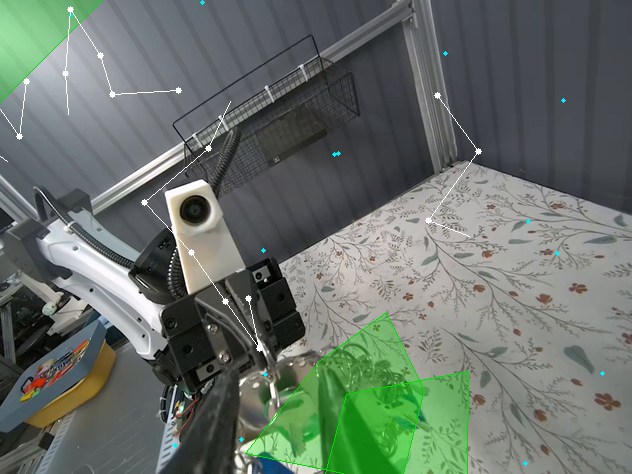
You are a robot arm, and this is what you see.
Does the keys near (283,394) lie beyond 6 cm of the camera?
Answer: Yes
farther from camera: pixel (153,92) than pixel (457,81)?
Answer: No
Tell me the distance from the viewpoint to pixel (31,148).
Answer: 51.7 cm
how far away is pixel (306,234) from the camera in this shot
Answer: 81.4 cm
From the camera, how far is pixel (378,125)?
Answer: 73.9 cm
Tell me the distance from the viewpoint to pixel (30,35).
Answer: 44.4 cm
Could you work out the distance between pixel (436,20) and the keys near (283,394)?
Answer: 77.3 cm
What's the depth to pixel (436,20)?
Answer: 62.6 cm
